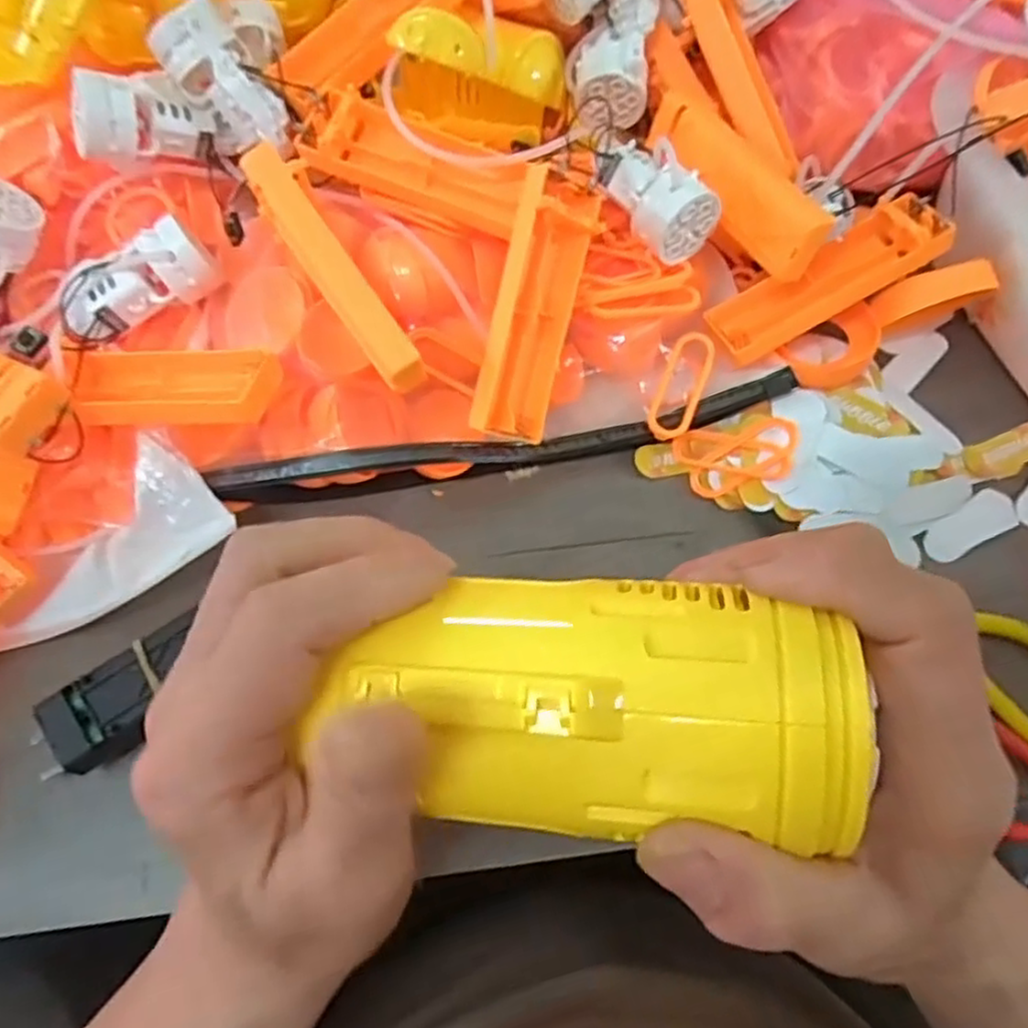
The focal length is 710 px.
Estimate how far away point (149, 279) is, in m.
0.302
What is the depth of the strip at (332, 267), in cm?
29.4
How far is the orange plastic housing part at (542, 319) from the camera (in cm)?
31.0
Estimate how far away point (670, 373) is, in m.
0.340
